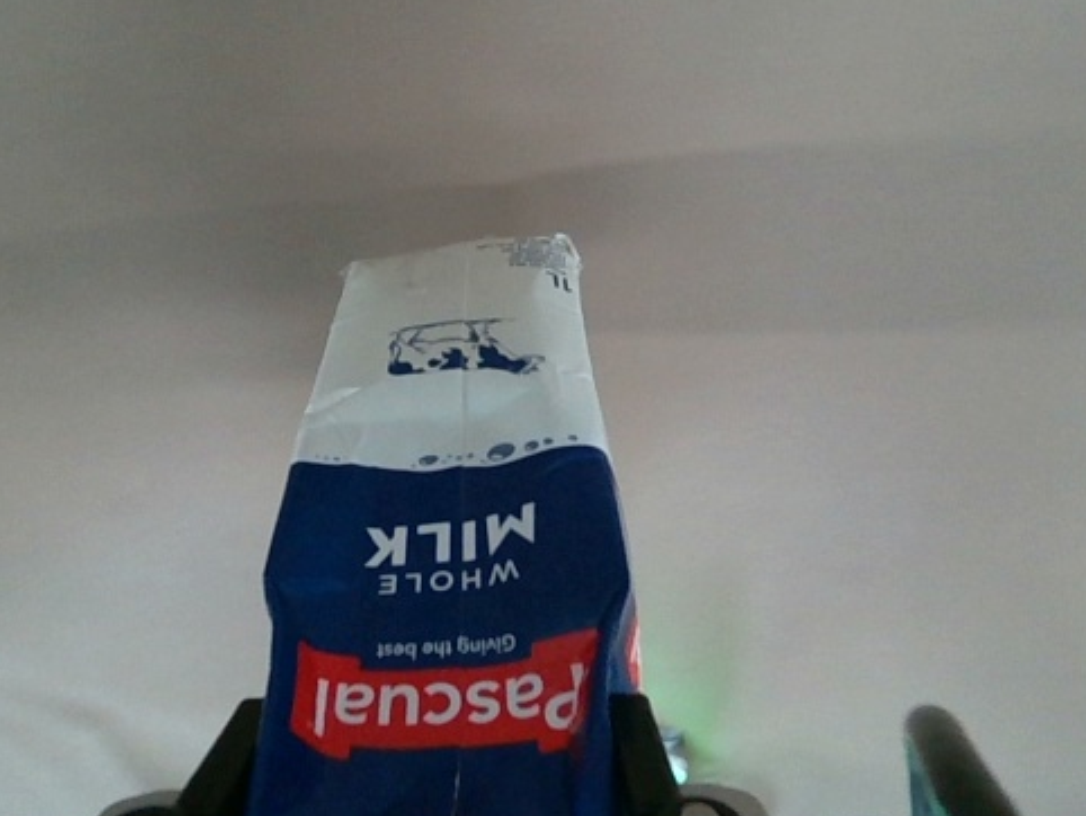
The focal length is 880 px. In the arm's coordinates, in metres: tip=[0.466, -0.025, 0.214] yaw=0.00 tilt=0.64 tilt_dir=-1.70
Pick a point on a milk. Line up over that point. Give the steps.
Milk: at (449, 589)
Spot straight below the gripper: (519, 175)
Offset right in the picture ≈ 0.001 m
Offset up in the picture ≈ 0.031 m, after correcting for the viewing angle (in raw pixels, the point is below the landing spot)
Picture right, in the arm's axes = (cos(yaw), sin(yaw)) = (cos(0.00), sin(0.00)) = (1.000, 0.000)
Picture up, in the arm's axes = (-sin(yaw), cos(yaw)) = (0.000, 1.000)
Move = offset right * picture right + offset up * picture up = 0.001 * (1.000, 0.000) + 0.031 * (0.000, 1.000) = (0.001, 0.031) m
Goal = tip + move = (0.466, -0.025) + (0.001, 0.031) = (0.467, 0.006) m
Distance to move = sqrt(0.001^2 + 0.031^2) = 0.031 m
Already lined up (within 0.02 m)? 0.031 >= 0.02, so no
